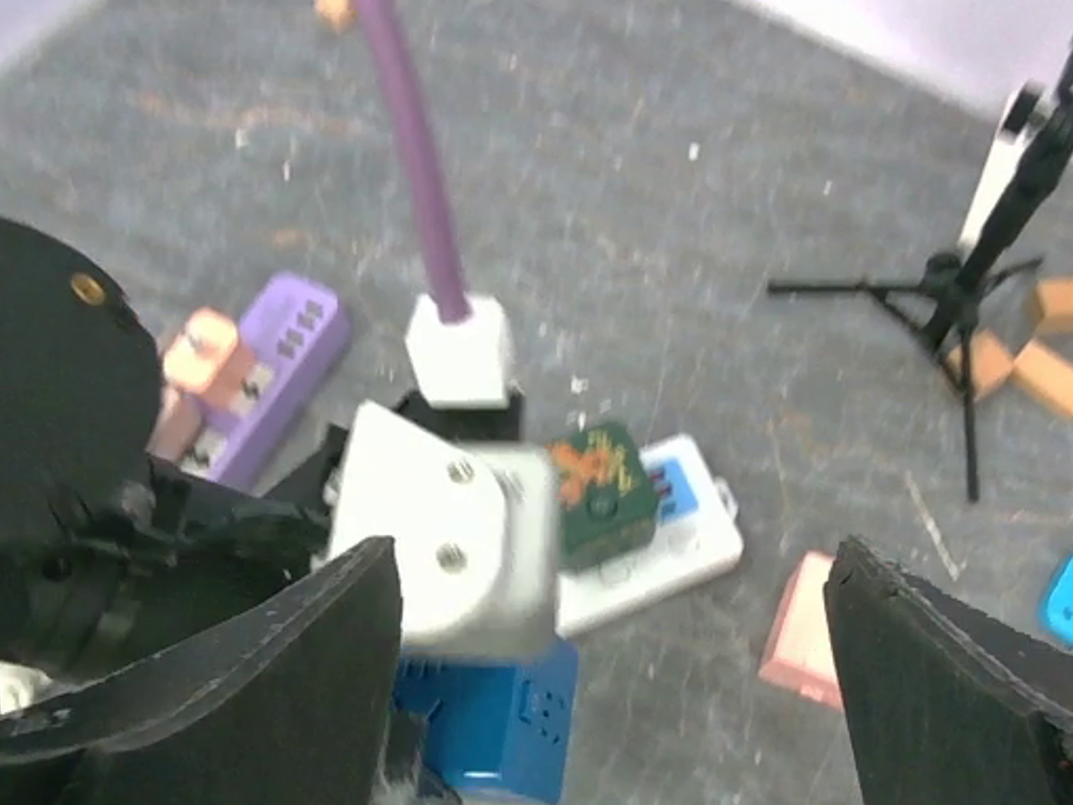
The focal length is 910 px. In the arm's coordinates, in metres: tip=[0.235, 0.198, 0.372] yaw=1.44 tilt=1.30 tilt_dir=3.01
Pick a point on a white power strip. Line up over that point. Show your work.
White power strip: at (692, 553)
Going straight down, the gripper lands at: (614, 761)
Gap right in the image ≈ 0.042 m
Gap up in the image ≈ 0.107 m
Image right, in the arm's axes = (cos(yaw), sin(yaw)) = (cos(1.44), sin(1.44)) = (0.130, 0.991)
Image up, in the arm's axes = (-sin(yaw), cos(yaw)) = (-0.991, 0.130)
Move = gap right × image right + gap up × image up = 0.042 × (0.130, 0.991) + 0.107 × (-0.991, 0.130) = (-0.101, 0.056) m
Target = tip + move = (0.235, 0.198) + (-0.101, 0.056) = (0.134, 0.254) m
Length of the move = √((-0.101)² + 0.056²) = 0.115 m
Lined up already (within 0.02 m)? 0.115 ≥ 0.02, so no
